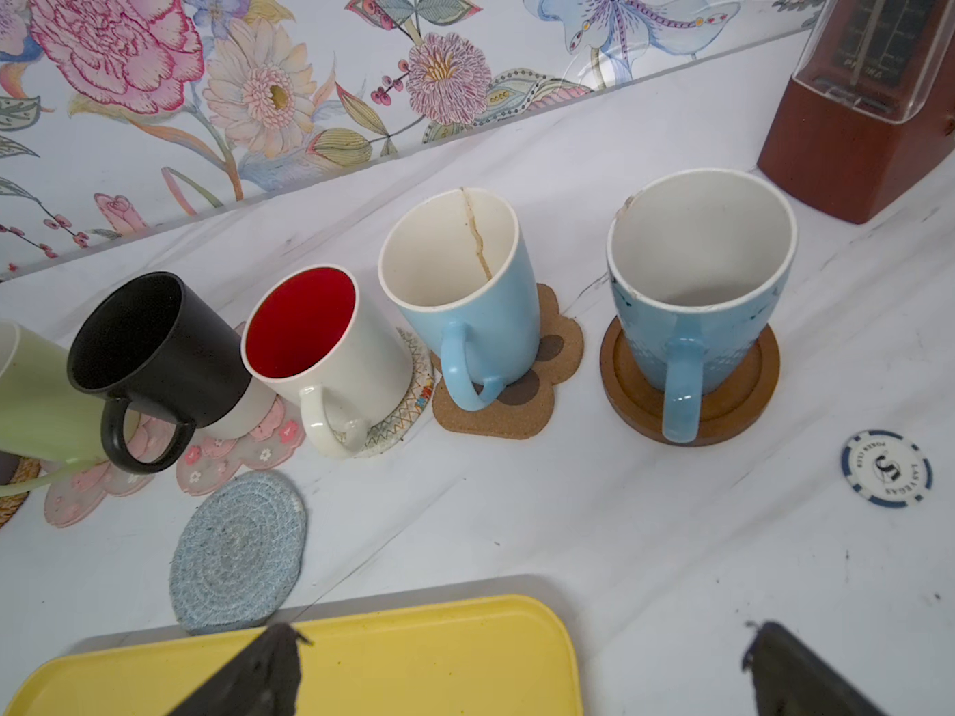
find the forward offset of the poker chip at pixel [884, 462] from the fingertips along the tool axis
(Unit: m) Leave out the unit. 0.141
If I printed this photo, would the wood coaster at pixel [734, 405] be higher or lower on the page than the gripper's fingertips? higher
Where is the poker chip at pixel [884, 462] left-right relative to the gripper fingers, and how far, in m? right: 0.201
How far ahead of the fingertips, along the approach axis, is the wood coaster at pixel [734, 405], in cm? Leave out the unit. 17.8
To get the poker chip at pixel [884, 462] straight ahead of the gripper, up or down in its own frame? down
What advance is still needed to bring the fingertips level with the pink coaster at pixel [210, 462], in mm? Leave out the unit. 248
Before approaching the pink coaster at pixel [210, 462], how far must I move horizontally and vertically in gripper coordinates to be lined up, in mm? left: 247; down: 132
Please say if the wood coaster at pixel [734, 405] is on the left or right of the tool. right
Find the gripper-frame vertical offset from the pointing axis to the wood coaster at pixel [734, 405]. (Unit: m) down: 0.046
